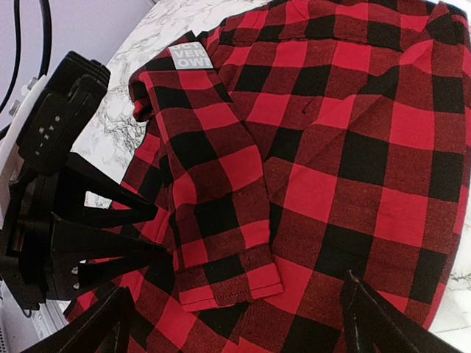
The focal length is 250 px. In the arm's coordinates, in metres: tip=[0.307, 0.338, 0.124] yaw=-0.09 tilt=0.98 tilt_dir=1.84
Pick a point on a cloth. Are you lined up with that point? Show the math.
Cloth: pixel (305, 161)
Where the gripper would land if it went straight down: (292, 292)
Error right in the image ~ 0.022 m
Error up in the image ~ 0.102 m
Image right, in the arm's axes = (cos(yaw), sin(yaw)) = (cos(-0.09), sin(-0.09)) = (0.996, -0.090)
Image up, in the arm's axes = (-sin(yaw), cos(yaw)) = (0.090, 0.996)
Move = error right * image right + error up * image up = 0.022 * (0.996, -0.090) + 0.102 * (0.090, 0.996) = (0.031, 0.100) m
New position = tip + move = (0.307, 0.338) + (0.031, 0.100) = (0.338, 0.438) m
Length of the move = sqrt(0.031**2 + 0.100**2) = 0.105 m
Lined up (within 0.02 m)? 0.105 >= 0.02, so no
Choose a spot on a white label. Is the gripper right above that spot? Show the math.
White label: pixel (188, 55)
Where the gripper would land if it went straight down: (292, 292)
Error right in the image ~ -0.104 m
Error up in the image ~ 0.297 m
Image right, in the arm's axes = (cos(yaw), sin(yaw)) = (cos(-0.09), sin(-0.09)) = (0.996, -0.090)
Image up, in the arm's axes = (-sin(yaw), cos(yaw)) = (0.090, 0.996)
Move = error right * image right + error up * image up = -0.104 * (0.996, -0.090) + 0.297 * (0.090, 0.996) = (-0.077, 0.305) m
New position = tip + move = (0.307, 0.338) + (-0.077, 0.305) = (0.230, 0.643) m
Length of the move = sqrt((-0.077)**2 + 0.305**2) = 0.315 m
Lined up (within 0.02 m)? 0.315 >= 0.02, so no
